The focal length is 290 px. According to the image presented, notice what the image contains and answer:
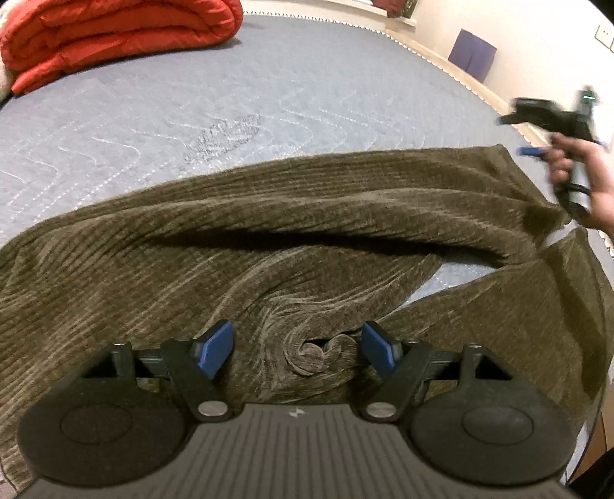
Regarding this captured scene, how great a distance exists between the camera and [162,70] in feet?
1.409

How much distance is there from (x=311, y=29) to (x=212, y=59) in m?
0.569

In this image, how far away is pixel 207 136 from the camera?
314 millimetres

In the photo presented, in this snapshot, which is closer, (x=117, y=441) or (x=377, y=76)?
(x=117, y=441)

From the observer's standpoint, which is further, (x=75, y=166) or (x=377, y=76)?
(x=377, y=76)

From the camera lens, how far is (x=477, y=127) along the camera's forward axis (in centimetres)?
55.9

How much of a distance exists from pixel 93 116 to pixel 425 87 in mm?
781

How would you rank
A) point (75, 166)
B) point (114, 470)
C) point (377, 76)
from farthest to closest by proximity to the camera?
point (377, 76) > point (75, 166) > point (114, 470)

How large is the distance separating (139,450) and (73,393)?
31mm

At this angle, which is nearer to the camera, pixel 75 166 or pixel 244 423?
pixel 244 423

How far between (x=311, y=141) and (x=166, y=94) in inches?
10.04

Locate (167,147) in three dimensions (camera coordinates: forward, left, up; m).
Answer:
(0.290, 0.153, 0.126)

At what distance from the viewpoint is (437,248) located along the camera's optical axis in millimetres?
238

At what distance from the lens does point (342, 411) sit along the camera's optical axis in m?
0.061

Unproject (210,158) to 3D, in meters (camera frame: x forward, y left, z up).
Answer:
(0.291, 0.098, 0.108)

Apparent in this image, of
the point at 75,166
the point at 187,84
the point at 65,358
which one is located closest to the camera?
the point at 65,358

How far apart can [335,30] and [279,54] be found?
0.568 meters

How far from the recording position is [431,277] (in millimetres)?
229

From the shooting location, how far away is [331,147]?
1.124 feet

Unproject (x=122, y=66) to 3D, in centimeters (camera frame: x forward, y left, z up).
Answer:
(43.7, 39.3, 42.2)

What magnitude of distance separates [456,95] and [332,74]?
0.460m

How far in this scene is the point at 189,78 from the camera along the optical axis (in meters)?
0.415

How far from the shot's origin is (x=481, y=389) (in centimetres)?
6.1
